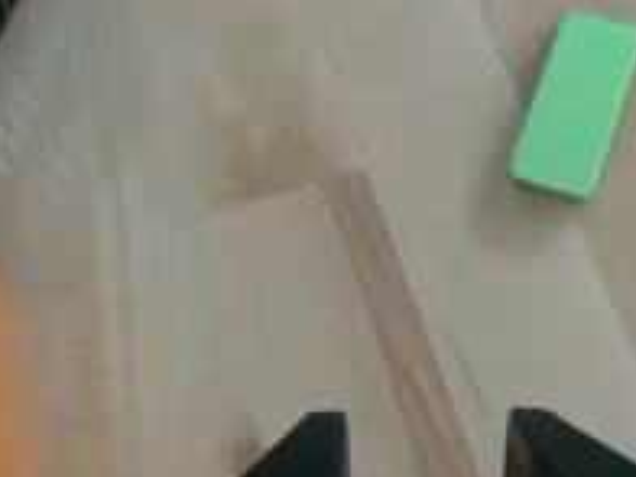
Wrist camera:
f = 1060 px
dist the surface at column 160, row 193 to the surface at column 527, row 150, in mm? 92 millimeters
dist the surface at column 163, row 365 to the surface at column 546, row 296, in mm? 92 millimeters
dist the surface at column 173, row 209 to the surface at column 527, row 76, in mm? 98 millimeters
What's the z-distance of the surface at column 147, row 339 from the camera, in mm? 253 millimeters
What depth does the camera see the surface at column 163, row 365 at, in mm? 250 millimeters
